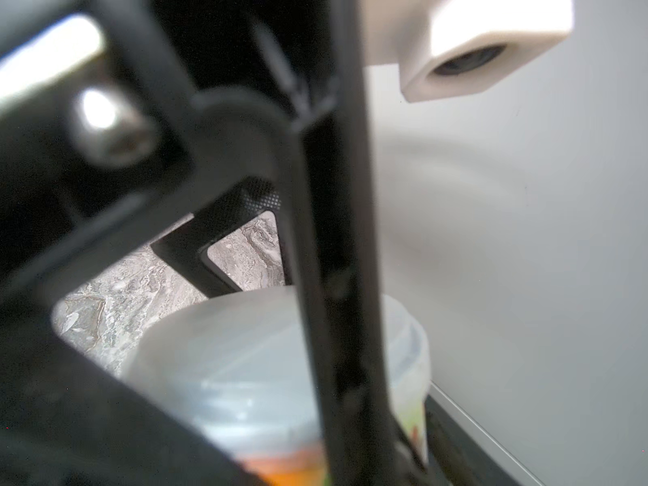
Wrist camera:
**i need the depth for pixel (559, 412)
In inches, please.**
That's 8.9 inches.

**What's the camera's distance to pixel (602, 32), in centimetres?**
Its depth is about 15.7 centimetres.

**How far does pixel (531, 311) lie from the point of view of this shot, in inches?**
It's roughly 8.5 inches from the lens.

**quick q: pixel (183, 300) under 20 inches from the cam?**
Yes.

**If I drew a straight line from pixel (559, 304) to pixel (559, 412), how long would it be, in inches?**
Best guess: 3.2 inches.

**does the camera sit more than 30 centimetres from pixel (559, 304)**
No.

